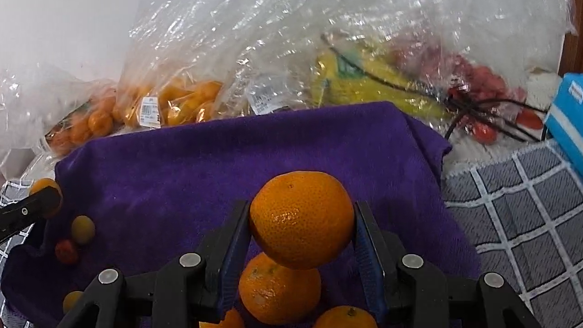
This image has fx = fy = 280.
Depth-wise, of the orange at (x=302, y=215) and the purple towel at (x=153, y=192), the nearer is the orange.
From the image, the width of the orange at (x=302, y=215) is estimated at 0.040 meters.
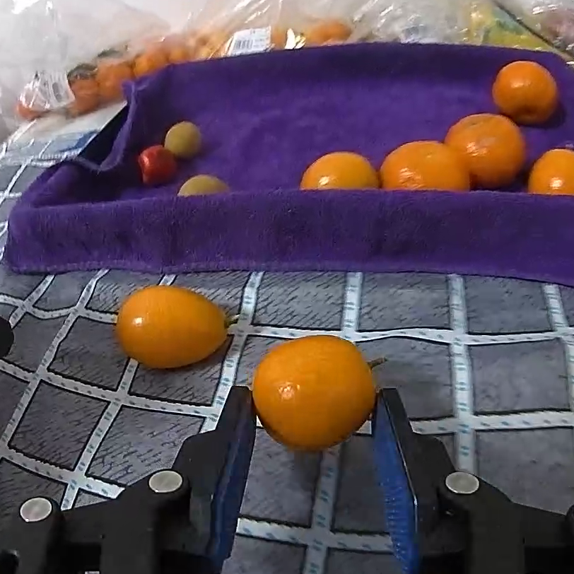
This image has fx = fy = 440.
Depth-wise, of the orange at (x=420, y=164) and the yellowish fruit at (x=165, y=326), the nearer is the yellowish fruit.
From the image, the width of the yellowish fruit at (x=165, y=326) is estimated at 0.030 meters.
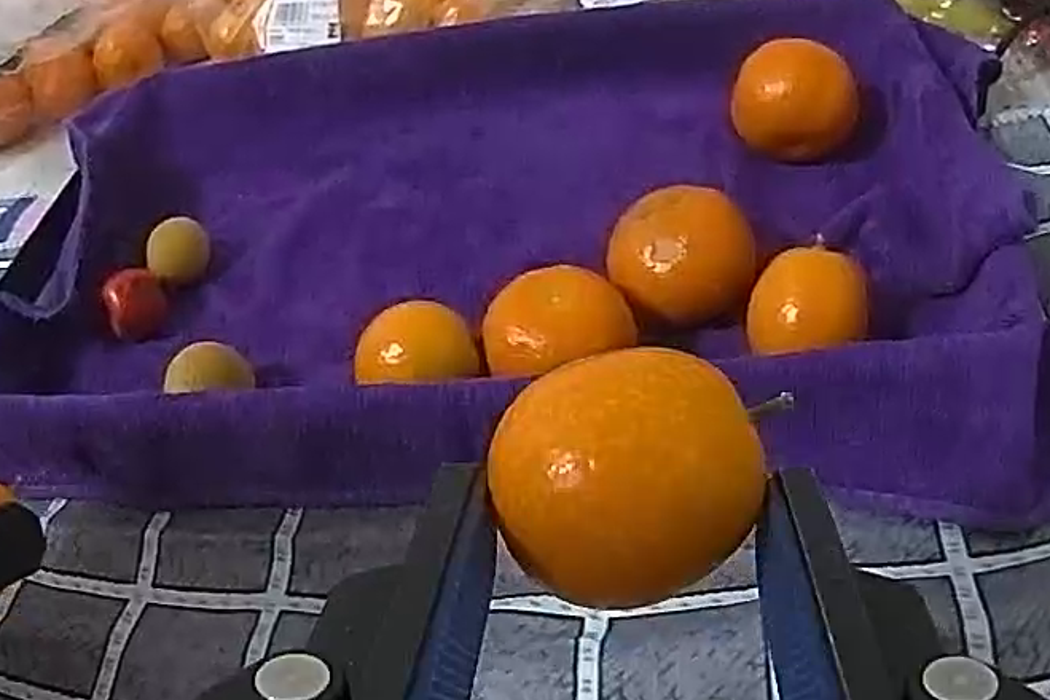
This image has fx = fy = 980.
Depth-wise, of the purple towel and the yellowish fruit at (x=628, y=466), the nearer is the yellowish fruit.
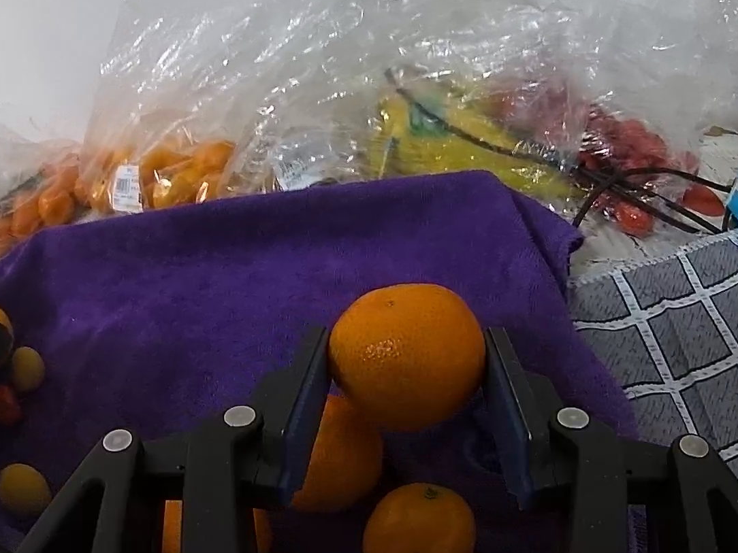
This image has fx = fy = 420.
Depth-wise, of the purple towel at (x=158, y=319) and the orange at (x=407, y=346), the nearer is the orange.
